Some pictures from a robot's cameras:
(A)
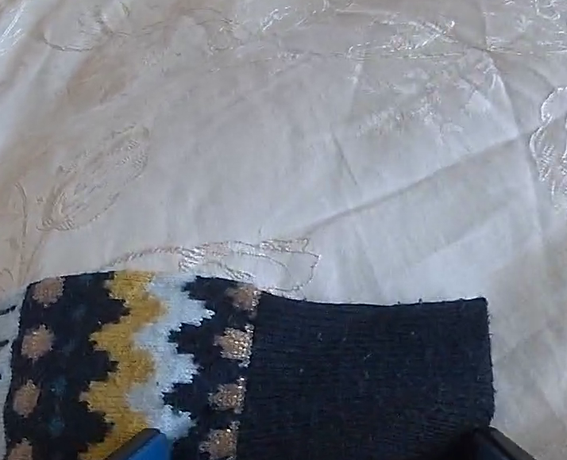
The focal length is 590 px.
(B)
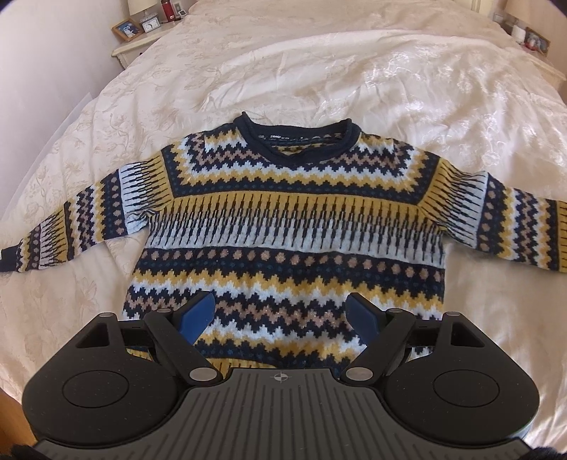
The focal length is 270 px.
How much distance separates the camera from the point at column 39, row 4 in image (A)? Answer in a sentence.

The point at column 39, row 4 in image (A) sits 16.7 inches from the camera.

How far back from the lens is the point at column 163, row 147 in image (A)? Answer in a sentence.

Relative to the camera, the point at column 163, row 147 in image (A) sits at a depth of 10.0 inches.

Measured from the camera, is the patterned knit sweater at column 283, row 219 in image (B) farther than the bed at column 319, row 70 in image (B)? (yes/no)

no

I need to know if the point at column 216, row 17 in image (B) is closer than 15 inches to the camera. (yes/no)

no

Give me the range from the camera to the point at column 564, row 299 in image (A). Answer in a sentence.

Along the camera's viewing axis, the point at column 564, row 299 in image (A) is 6.9 inches out.

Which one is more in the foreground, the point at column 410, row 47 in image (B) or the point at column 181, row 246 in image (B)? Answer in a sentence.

Of the two, the point at column 410, row 47 in image (B) and the point at column 181, row 246 in image (B), the one nearest the camera is the point at column 181, row 246 in image (B).

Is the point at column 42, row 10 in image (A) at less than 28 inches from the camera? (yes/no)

yes

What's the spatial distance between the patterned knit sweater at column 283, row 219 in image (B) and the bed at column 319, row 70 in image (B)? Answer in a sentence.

Between the patterned knit sweater at column 283, row 219 in image (B) and the bed at column 319, row 70 in image (B), the distance is 15.1 inches.

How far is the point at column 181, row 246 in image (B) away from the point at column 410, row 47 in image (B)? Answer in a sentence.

The actual distance between the point at column 181, row 246 in image (B) and the point at column 410, row 47 in image (B) is close to 30.1 inches.

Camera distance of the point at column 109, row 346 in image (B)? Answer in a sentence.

The z-distance from the camera to the point at column 109, row 346 in image (B) is 2.6 inches.

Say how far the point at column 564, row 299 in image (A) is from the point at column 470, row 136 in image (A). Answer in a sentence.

The point at column 470, row 136 in image (A) lies at a distance from the point at column 564, row 299 in image (A) of about 3.1 inches.

